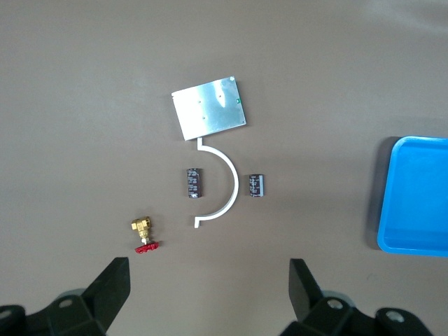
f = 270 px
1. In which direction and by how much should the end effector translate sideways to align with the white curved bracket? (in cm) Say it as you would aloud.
Three centimetres to the left.
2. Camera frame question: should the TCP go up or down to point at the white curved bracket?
Up.
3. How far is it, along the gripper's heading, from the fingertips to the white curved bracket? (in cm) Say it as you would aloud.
Forty-two centimetres.
